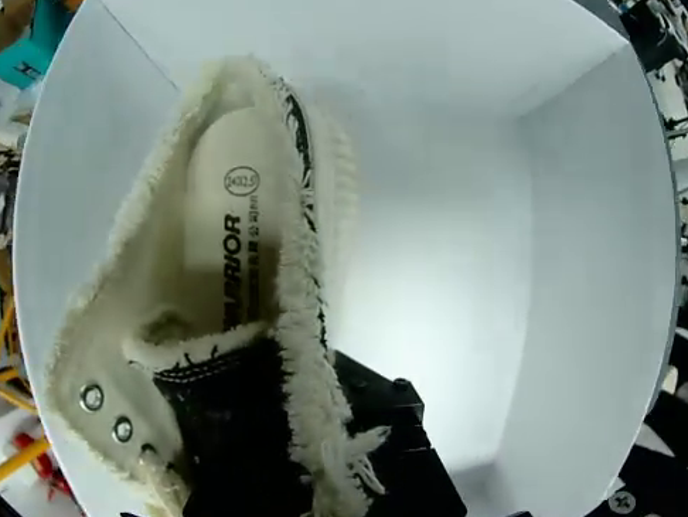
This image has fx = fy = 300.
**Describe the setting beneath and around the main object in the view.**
It is over a plain white container, with a cluttered area visible beyond its edges.

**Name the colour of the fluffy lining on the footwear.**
Cream or off-white

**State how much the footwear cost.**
Can't tell from the photo

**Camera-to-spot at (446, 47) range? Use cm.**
18.8 cm

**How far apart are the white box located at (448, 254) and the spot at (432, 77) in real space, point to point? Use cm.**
14.4 cm

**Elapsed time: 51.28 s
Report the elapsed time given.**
51.28 s

